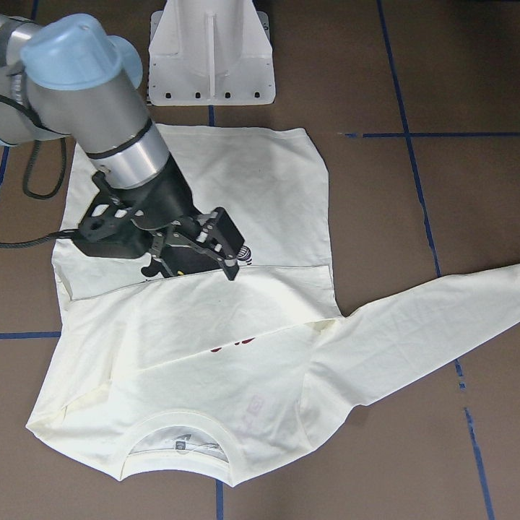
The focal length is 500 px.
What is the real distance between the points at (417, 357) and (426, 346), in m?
0.029
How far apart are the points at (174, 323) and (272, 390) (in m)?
0.196
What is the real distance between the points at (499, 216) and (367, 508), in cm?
59.0
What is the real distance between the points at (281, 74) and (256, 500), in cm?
82.6
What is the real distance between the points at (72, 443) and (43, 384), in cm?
10.5
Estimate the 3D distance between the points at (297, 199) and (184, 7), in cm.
41.8
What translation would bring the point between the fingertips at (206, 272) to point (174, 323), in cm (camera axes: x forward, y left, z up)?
18.9, 6.9, -8.8
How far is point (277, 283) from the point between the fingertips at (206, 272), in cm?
23.4
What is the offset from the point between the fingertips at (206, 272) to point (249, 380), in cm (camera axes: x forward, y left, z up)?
15.2, -5.6, -17.5
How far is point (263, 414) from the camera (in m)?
0.776
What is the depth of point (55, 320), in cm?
82.3
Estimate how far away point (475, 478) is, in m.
0.751
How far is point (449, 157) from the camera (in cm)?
101.1
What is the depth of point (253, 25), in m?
1.006
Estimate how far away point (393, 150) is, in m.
1.011
